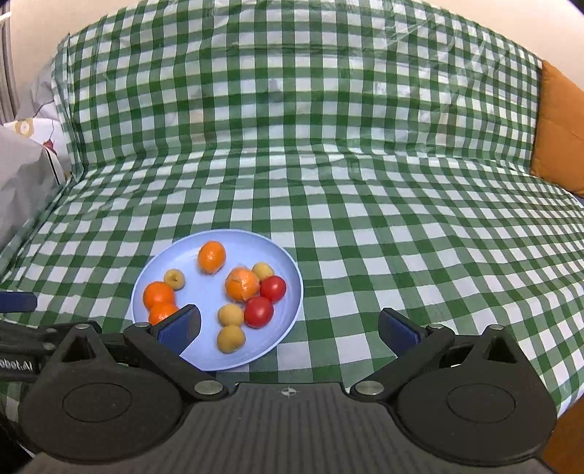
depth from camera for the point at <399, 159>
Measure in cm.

~55.6cm.

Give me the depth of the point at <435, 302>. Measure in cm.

~30.5cm.

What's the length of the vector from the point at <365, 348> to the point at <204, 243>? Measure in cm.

~24.6cm.

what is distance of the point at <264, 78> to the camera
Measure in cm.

~53.2cm.

